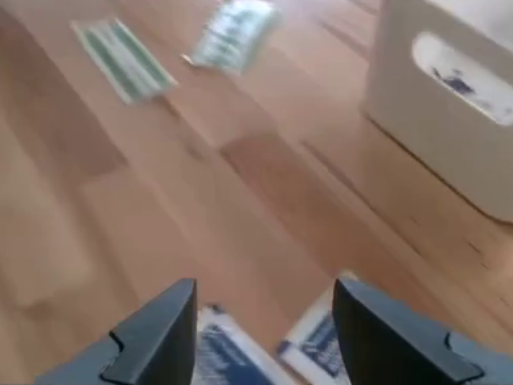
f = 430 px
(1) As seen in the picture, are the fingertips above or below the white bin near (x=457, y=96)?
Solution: Below.
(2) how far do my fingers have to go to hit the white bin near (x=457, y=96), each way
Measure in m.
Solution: Right 0.094 m, up 0.041 m, forward 0.108 m.
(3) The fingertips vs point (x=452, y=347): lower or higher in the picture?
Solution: Higher.
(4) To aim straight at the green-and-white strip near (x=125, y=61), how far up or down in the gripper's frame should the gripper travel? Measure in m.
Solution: Up 0.057 m.
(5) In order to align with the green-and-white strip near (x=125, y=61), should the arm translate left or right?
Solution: Left.
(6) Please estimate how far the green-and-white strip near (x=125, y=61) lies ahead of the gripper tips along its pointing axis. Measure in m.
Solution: ~0.210 m.
